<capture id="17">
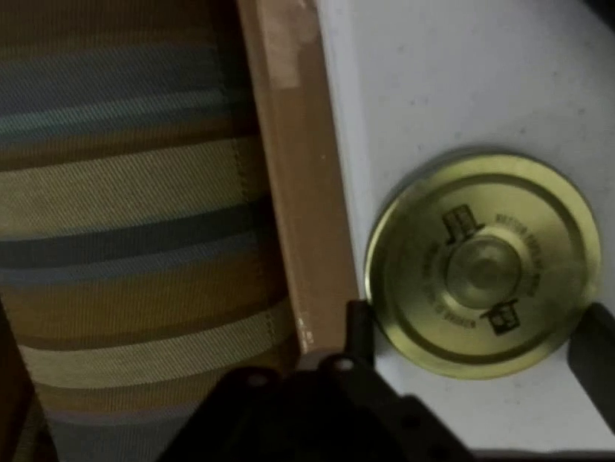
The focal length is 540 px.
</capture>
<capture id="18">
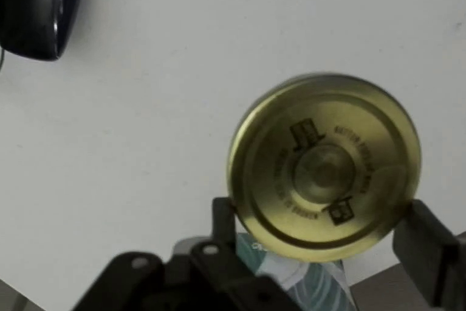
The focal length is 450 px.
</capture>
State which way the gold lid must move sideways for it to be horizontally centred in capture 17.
left

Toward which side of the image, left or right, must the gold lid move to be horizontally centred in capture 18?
left

